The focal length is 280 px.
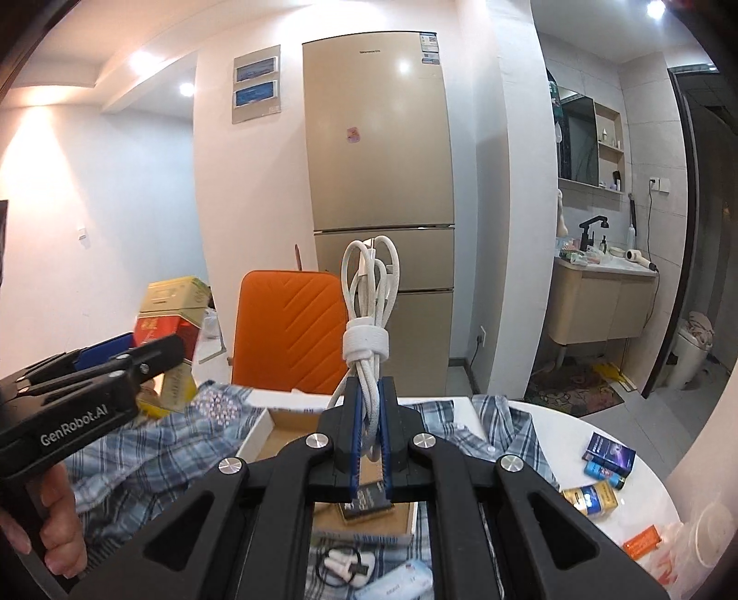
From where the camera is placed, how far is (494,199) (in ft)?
3.727

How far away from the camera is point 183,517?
0.130 feet

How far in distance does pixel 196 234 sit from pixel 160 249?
0.579m

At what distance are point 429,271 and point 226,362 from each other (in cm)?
170.5

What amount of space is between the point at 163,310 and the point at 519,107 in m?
1.275

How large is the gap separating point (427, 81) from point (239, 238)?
4.353 ft

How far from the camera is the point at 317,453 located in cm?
7.0

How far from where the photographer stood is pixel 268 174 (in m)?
1.385

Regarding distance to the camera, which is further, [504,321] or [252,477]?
[504,321]

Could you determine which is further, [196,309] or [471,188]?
[471,188]

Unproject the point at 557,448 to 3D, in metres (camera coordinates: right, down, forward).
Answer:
(0.302, 0.219, 0.339)

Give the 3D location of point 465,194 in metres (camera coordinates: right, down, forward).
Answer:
(0.525, -0.636, 1.382)

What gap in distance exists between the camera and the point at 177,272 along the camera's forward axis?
269.6cm

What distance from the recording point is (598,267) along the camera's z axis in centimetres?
98.4

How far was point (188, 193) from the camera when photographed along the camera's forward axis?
263.0 centimetres

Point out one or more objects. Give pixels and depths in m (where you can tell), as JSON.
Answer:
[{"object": "bundled white cable", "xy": [369, 314]}, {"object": "orange chair", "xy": [291, 333], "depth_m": 0.712}, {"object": "blue plaid shirt", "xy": [152, 457], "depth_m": 0.263}]

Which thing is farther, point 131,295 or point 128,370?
point 131,295

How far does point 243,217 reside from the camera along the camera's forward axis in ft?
4.895
